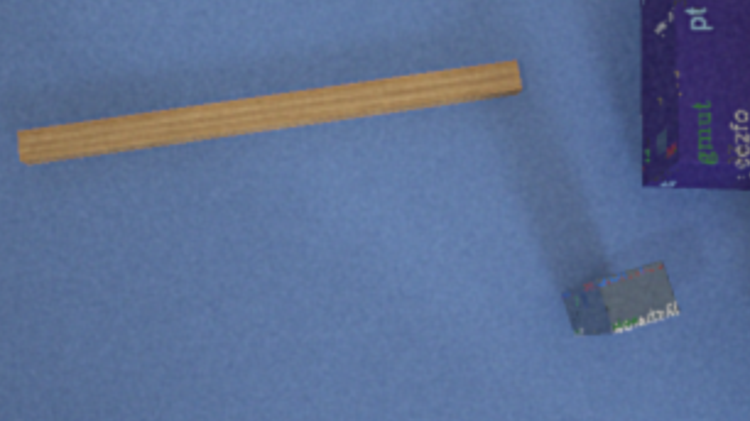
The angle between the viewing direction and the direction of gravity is 9°.
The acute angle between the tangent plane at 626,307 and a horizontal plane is 0°.
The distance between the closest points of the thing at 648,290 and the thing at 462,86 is 9.7 centimeters.
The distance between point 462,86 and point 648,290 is 14.0 centimeters.
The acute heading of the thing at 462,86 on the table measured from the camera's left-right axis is 8°.
